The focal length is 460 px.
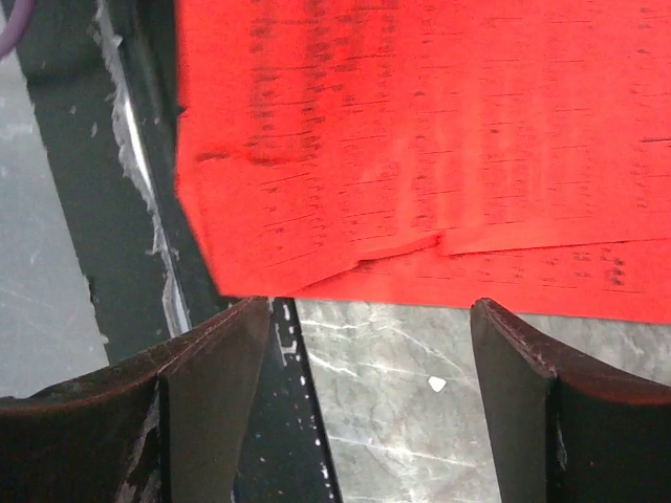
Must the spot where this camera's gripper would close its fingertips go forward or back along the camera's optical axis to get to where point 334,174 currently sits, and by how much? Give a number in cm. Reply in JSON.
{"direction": "forward", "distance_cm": 8.8}

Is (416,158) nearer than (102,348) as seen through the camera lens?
Yes

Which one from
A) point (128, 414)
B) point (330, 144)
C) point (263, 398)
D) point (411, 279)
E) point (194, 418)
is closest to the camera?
point (128, 414)

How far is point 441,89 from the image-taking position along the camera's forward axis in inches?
9.06

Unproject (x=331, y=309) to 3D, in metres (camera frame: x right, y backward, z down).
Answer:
(-0.001, -0.271, 0.034)

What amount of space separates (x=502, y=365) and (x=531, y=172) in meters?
0.167

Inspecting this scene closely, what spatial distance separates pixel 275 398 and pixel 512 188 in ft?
0.614

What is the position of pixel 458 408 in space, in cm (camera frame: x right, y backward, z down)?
(7.5, -26.7, 9.4)

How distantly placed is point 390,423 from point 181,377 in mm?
210

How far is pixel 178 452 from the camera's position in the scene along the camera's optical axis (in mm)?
91

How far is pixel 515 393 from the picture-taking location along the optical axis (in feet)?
0.316

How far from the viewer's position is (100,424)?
0.068 metres

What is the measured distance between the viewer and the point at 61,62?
270 millimetres

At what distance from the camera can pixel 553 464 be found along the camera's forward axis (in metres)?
0.074

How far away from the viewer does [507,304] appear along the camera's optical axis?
9.94 inches

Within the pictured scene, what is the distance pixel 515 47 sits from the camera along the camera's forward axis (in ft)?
0.762

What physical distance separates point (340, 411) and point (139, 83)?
0.729ft

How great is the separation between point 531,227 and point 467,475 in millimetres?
157

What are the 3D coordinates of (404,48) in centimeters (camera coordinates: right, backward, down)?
(3.5, -22.7, -10.3)

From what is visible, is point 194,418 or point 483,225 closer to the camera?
point 194,418

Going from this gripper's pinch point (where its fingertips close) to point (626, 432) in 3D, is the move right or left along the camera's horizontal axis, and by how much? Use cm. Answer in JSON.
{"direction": "right", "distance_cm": 2.3}

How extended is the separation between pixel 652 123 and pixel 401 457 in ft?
0.793

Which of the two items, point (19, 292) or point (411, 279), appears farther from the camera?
point (19, 292)

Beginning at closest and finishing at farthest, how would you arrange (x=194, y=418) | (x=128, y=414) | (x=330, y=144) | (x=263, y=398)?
(x=128, y=414) < (x=194, y=418) < (x=330, y=144) < (x=263, y=398)

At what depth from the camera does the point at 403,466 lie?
278 millimetres

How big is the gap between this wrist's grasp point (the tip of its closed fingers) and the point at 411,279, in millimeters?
114

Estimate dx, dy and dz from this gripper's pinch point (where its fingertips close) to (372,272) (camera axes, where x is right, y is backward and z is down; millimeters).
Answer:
(11, -112, -6)
